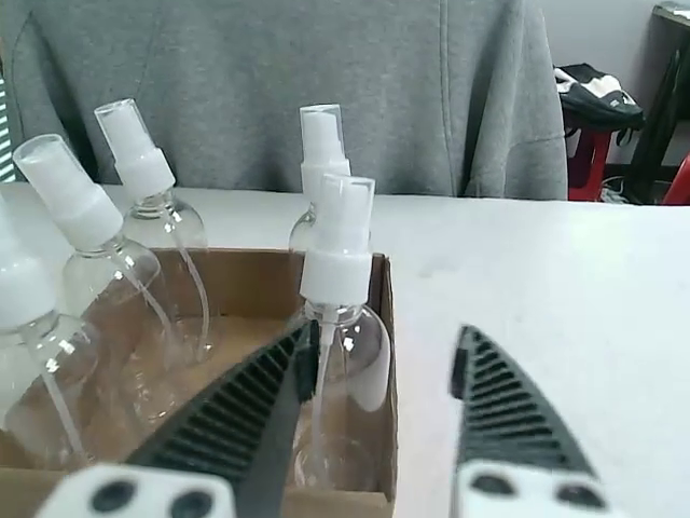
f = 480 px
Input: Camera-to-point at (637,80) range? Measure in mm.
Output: 1663 millimetres.
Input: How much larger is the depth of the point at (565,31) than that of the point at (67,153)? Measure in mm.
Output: 1458 millimetres.
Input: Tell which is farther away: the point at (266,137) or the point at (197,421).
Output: The point at (266,137).
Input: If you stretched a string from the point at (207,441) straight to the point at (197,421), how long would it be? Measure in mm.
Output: 5 millimetres.
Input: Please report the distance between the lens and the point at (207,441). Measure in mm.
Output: 87 millimetres.
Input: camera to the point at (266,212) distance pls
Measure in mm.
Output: 448 millimetres.
